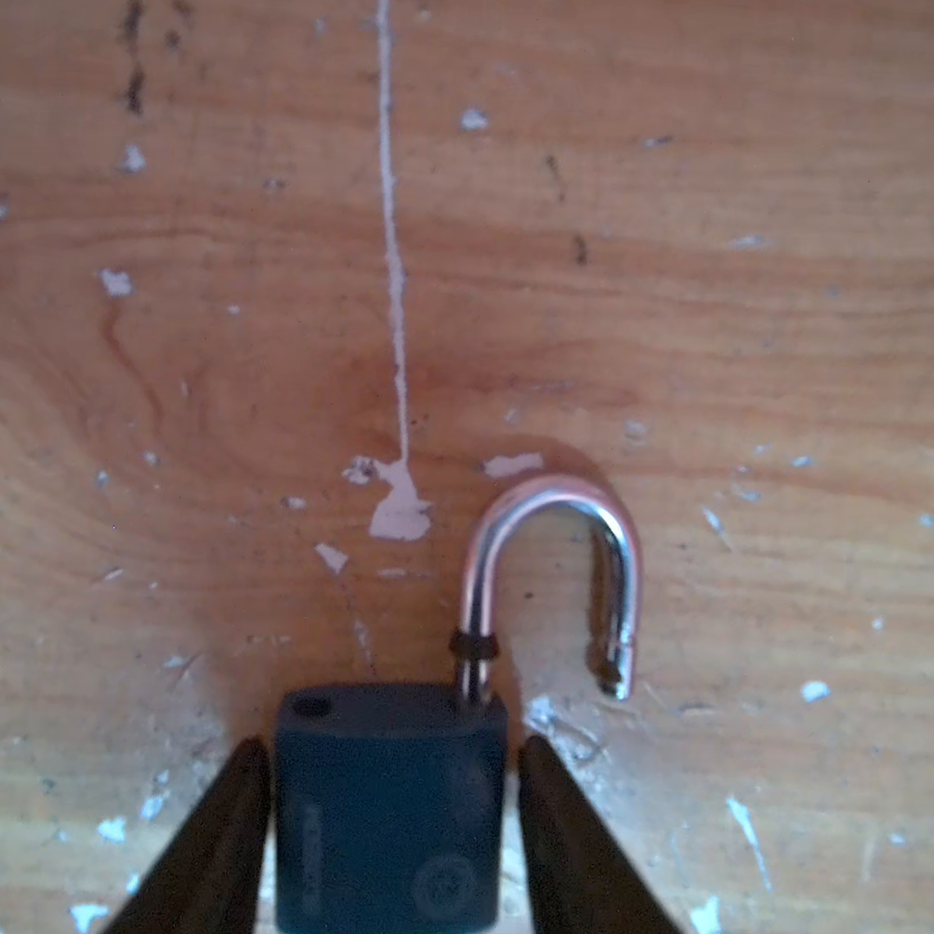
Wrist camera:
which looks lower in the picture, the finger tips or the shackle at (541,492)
In the picture, the finger tips appear lower than the shackle at (541,492).
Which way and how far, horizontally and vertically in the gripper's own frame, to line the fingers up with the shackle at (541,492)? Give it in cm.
The sideways and vertical offset from the gripper's axis to the shackle at (541,492) is 2.7 centimetres to the right and 4.1 centimetres up.
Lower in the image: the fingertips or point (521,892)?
In the image, point (521,892) appears lower than the fingertips.
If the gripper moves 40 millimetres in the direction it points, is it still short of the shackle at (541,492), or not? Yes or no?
No
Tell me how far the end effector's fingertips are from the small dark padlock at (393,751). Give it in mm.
The gap from the gripper tips to the small dark padlock at (393,751) is around 12 millimetres.
